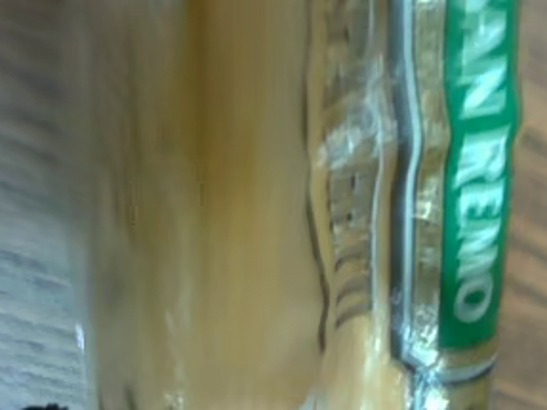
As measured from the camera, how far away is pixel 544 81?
13.2 cm

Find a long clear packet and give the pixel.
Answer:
[292, 220]

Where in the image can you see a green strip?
(479, 126)

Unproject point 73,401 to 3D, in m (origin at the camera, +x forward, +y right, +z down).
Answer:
(0.143, -0.044, 0.044)

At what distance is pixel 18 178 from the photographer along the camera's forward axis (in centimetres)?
12.5

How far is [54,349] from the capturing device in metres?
0.138

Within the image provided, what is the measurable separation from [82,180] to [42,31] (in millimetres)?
28

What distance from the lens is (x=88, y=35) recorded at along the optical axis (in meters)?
0.116

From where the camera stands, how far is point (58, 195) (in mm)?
127

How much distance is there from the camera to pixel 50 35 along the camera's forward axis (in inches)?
4.60

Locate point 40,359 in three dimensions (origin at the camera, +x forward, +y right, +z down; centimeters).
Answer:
(13.9, -5.0, 3.3)

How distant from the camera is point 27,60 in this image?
0.118 metres

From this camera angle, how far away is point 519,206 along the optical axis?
5.58 inches
